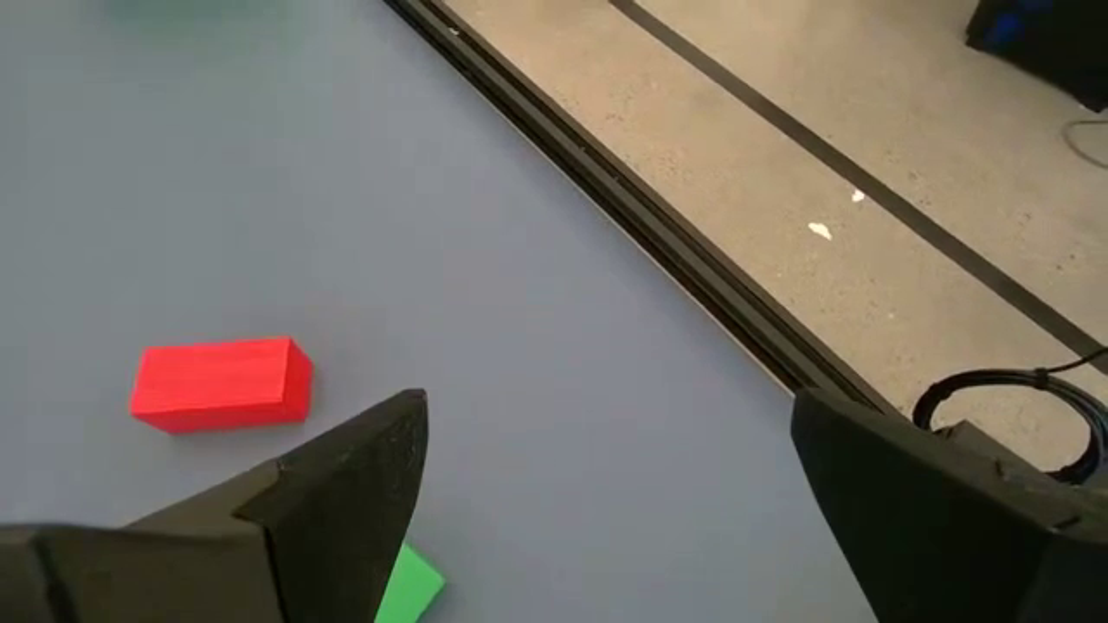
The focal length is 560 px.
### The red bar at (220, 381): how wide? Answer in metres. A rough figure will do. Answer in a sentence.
The estimated width of the red bar at (220, 381) is 0.04 metres.

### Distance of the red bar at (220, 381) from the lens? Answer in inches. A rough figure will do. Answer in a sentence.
The camera sees the red bar at (220, 381) at a depth of 9 inches.

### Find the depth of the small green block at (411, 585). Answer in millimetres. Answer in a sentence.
From where the picture was taken, the small green block at (411, 585) is about 208 millimetres away.

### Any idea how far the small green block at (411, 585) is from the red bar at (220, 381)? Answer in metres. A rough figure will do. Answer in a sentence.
The direct distance between the small green block at (411, 585) and the red bar at (220, 381) works out to 0.11 metres.

